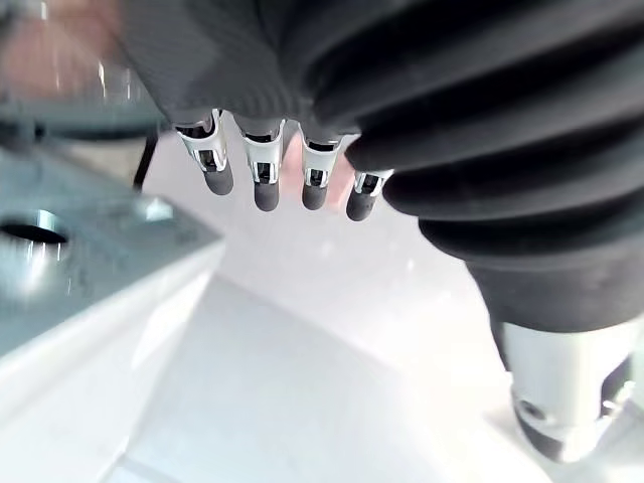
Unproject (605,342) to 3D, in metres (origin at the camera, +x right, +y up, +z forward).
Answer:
(0.097, -0.032, 0.107)

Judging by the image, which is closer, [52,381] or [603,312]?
[603,312]

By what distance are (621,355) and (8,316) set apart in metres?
0.27

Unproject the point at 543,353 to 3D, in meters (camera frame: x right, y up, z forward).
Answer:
(0.083, -0.040, 0.120)

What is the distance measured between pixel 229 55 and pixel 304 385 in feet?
3.44

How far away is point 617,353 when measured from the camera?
0.11 meters

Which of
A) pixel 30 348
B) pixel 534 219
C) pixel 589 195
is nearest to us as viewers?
pixel 589 195

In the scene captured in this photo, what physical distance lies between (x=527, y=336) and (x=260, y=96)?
5.15 inches

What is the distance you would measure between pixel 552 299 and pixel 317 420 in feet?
3.07

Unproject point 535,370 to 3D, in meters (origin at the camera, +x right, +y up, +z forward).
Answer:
(0.085, -0.050, 0.127)

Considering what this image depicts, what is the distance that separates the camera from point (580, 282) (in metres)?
0.09

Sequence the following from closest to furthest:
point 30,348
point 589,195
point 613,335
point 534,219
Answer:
point 589,195 → point 534,219 → point 613,335 → point 30,348

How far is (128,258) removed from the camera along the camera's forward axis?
24.9 cm

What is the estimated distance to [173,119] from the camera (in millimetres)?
114

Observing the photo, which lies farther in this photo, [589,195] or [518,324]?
[518,324]

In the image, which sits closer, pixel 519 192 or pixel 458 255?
pixel 519 192

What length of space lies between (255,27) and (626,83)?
73 mm

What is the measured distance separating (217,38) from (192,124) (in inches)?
2.09

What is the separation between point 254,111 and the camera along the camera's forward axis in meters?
0.10

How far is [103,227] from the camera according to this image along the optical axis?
275 millimetres

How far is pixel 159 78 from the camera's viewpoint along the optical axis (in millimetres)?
90

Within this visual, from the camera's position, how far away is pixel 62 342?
0.561 feet

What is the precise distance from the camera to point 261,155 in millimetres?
172
